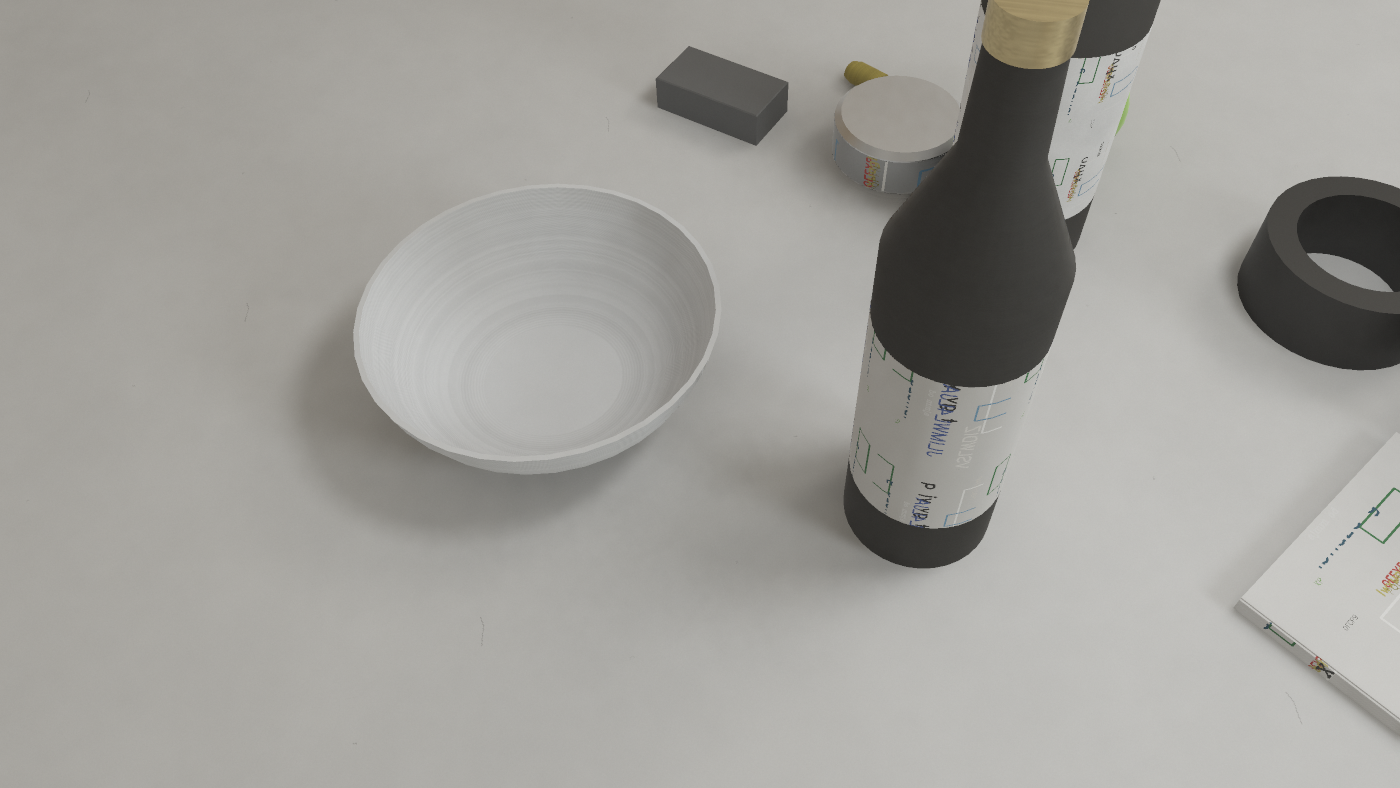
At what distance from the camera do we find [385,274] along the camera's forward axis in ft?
2.01

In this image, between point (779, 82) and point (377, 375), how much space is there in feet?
1.14

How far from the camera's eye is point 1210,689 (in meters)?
0.52

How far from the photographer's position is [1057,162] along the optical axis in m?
0.61

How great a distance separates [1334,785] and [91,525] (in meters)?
0.62

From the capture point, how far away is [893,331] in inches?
17.45

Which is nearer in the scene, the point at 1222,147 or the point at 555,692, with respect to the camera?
the point at 555,692

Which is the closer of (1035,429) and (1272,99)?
(1035,429)

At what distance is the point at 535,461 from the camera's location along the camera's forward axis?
53.3 cm

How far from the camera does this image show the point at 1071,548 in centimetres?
56.7

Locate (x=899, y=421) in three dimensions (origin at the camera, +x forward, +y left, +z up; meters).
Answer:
(0.477, -0.085, -0.012)

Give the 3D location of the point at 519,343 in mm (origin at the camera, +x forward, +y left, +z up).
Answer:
(654, 106, 30)

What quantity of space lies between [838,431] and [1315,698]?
26.0cm

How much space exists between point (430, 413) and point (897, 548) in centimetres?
25.7

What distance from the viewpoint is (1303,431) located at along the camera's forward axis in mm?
607

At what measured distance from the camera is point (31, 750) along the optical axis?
20.40 inches

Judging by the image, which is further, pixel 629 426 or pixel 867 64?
pixel 867 64
